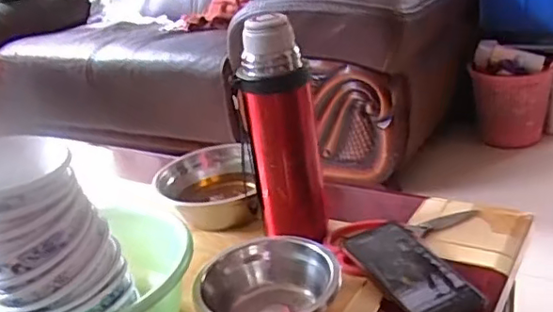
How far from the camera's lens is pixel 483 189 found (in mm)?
1986

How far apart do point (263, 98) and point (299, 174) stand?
0.12 metres

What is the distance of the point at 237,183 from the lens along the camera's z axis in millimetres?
843

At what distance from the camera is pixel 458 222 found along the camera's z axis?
2.295 feet

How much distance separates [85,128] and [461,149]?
53.54 inches

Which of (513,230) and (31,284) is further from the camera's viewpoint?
(513,230)

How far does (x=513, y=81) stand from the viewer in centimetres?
187.4

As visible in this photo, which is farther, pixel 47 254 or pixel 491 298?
pixel 491 298

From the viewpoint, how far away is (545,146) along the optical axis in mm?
1997

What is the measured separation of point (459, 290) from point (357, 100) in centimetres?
110.9

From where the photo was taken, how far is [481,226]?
2.257ft

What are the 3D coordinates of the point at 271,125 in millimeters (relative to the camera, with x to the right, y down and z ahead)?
(-5, -32, 644)

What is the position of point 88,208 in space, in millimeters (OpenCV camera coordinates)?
(-168, 47, 543)

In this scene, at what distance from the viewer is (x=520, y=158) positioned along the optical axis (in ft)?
6.48

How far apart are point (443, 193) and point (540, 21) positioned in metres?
0.65

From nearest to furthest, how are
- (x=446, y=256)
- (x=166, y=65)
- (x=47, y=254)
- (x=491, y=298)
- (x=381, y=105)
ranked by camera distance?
(x=47, y=254)
(x=491, y=298)
(x=446, y=256)
(x=381, y=105)
(x=166, y=65)

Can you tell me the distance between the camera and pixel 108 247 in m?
0.57

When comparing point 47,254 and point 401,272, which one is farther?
point 401,272

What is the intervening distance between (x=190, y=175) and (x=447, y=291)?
0.41 meters

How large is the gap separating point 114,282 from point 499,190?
1707 millimetres

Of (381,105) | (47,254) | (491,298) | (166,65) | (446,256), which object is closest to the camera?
(47,254)

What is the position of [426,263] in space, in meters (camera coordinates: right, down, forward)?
(0.156, 0.111, 0.610)

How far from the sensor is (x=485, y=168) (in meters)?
1.97
